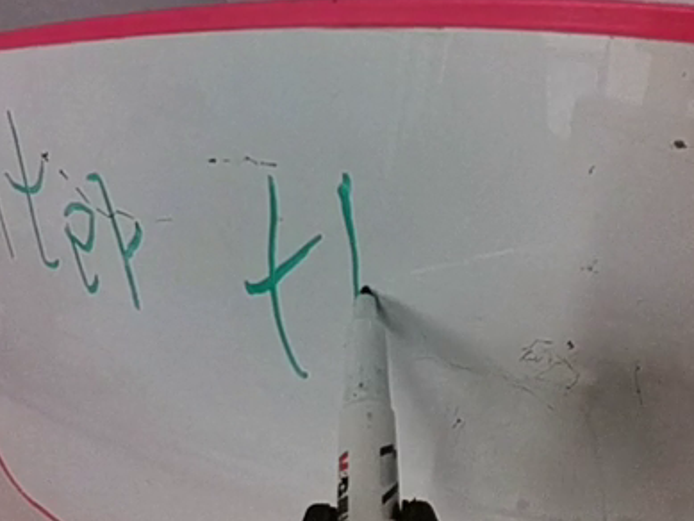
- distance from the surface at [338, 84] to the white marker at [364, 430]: 6.3 centimeters
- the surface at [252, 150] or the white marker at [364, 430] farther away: the surface at [252, 150]
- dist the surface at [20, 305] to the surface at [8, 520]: 25.7 centimeters
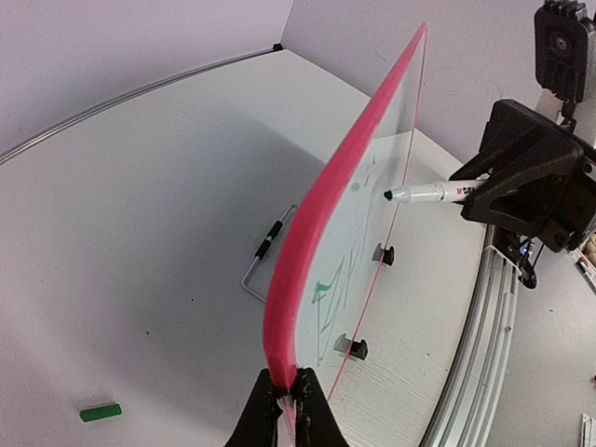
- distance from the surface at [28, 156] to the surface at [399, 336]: 62.0 centimeters
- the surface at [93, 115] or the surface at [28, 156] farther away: the surface at [93, 115]
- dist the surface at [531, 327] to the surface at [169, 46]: 92.0 centimeters
